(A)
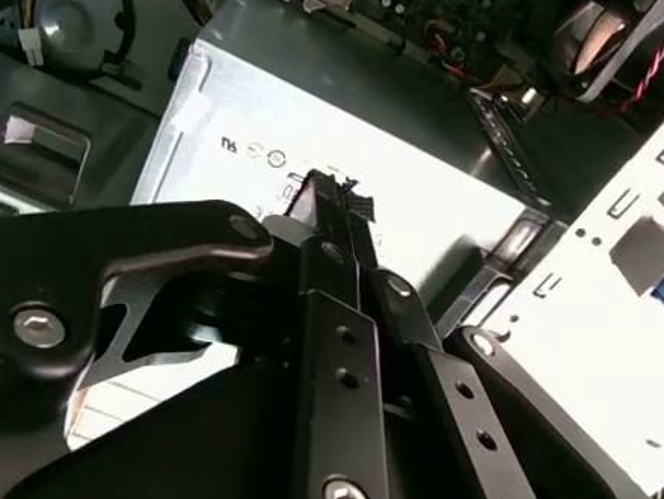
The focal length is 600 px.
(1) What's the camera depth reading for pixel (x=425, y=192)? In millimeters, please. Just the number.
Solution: 215
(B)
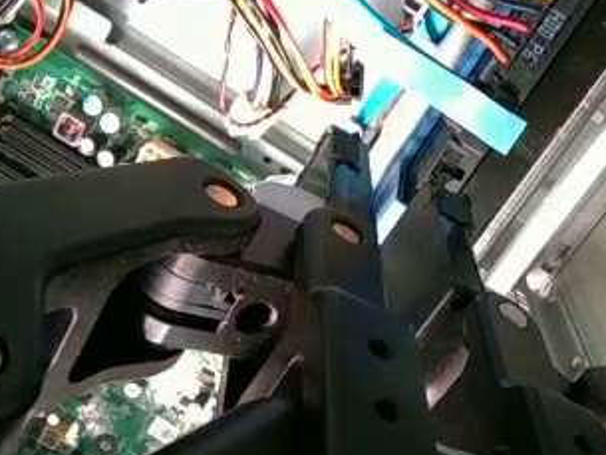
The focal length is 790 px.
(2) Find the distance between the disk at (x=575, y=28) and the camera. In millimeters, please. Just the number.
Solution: 166
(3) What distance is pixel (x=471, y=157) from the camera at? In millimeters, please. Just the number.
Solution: 177
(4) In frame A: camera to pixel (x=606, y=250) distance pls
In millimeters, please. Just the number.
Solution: 210
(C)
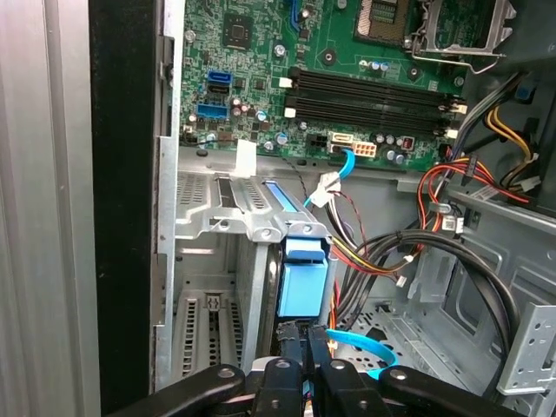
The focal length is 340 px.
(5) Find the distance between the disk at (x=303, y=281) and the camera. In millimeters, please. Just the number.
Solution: 162
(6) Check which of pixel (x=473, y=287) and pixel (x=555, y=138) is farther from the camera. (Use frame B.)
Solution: pixel (x=555, y=138)
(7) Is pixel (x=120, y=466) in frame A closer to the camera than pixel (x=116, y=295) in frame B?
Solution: yes
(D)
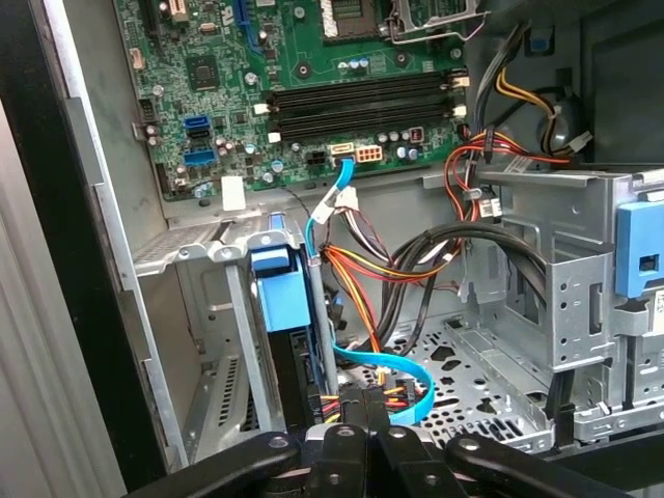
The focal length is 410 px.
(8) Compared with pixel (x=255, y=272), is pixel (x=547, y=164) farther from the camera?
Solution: yes
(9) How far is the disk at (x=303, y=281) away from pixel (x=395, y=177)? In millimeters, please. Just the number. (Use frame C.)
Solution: 200
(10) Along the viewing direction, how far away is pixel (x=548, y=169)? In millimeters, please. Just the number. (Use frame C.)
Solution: 331
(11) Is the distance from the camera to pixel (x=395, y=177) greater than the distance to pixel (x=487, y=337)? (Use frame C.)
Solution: yes
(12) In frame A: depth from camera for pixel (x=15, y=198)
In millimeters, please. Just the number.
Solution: 206
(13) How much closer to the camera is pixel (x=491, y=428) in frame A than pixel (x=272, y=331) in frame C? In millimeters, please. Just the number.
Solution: 83
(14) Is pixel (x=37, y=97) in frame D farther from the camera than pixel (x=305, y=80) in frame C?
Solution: no
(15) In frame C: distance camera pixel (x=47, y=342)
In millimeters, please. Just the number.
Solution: 314
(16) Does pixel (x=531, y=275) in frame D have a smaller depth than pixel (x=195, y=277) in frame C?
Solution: yes
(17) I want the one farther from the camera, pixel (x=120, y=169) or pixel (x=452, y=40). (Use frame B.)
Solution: pixel (x=452, y=40)
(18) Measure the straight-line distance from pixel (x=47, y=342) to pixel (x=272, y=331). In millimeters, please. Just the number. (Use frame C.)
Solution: 261
